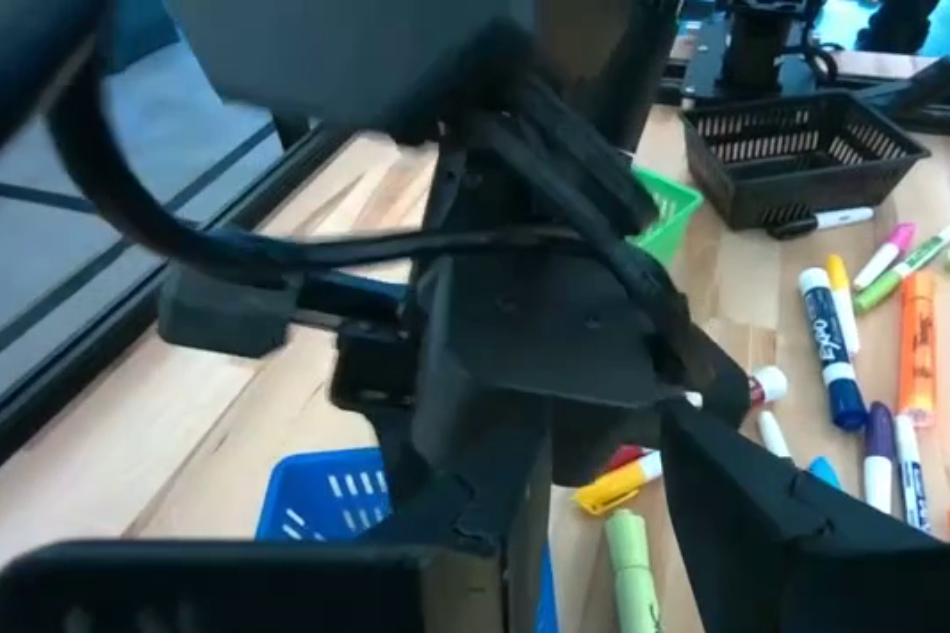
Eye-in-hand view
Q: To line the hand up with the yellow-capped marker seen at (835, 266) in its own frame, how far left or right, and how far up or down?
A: 18.1 cm right; 4.1 cm down
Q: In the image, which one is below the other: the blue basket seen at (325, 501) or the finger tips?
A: the blue basket seen at (325, 501)
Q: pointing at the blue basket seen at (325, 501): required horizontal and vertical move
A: 11.6 cm left; 10.8 cm down
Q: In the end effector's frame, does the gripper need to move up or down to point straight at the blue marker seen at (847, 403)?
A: down
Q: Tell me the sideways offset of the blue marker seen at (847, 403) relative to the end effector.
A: 14.7 cm right
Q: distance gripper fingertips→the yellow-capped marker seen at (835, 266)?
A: ~34.6 cm
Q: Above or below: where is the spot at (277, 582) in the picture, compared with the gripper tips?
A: below
